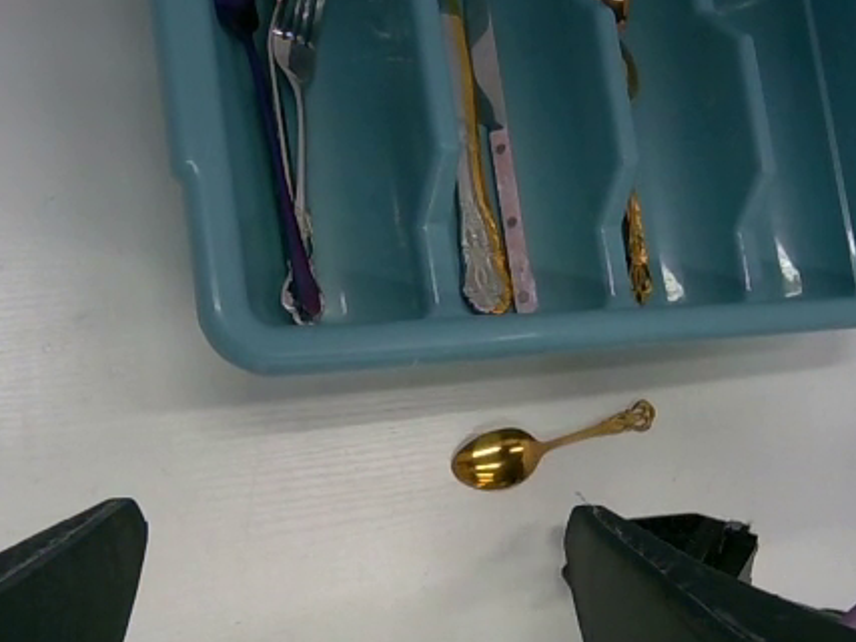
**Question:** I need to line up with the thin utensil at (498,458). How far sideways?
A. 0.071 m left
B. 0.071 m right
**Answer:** B

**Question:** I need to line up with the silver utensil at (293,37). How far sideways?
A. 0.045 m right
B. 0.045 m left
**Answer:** B

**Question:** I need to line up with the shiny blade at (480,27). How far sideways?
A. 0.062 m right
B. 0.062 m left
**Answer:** A

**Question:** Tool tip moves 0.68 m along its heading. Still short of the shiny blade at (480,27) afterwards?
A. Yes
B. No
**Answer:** B

